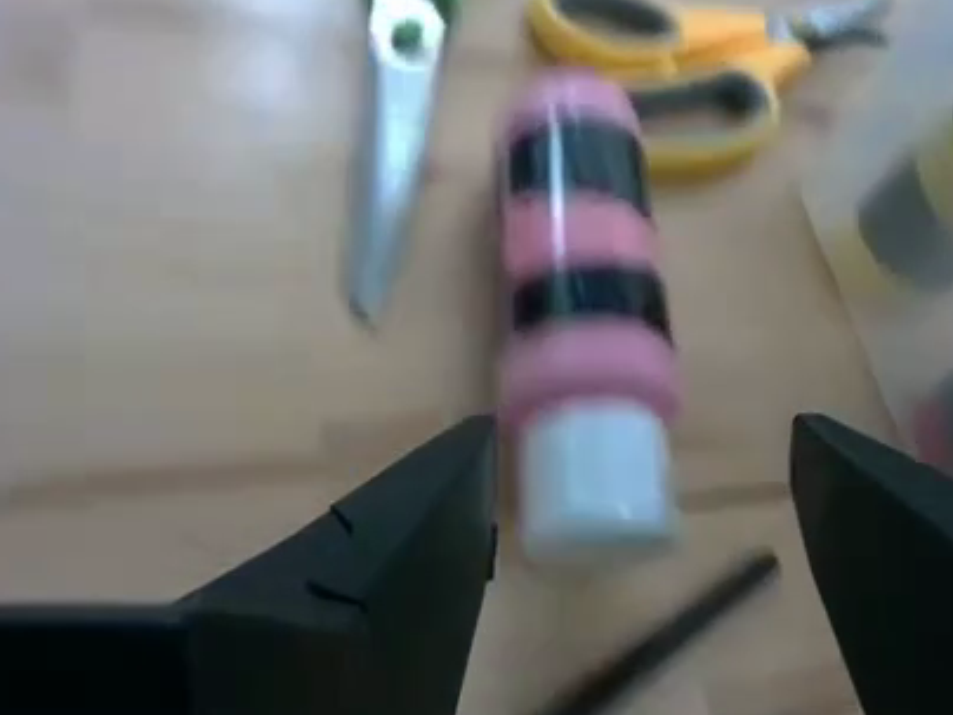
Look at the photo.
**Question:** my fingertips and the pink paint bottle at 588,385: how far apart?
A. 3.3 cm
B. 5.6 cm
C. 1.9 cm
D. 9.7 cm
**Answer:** C

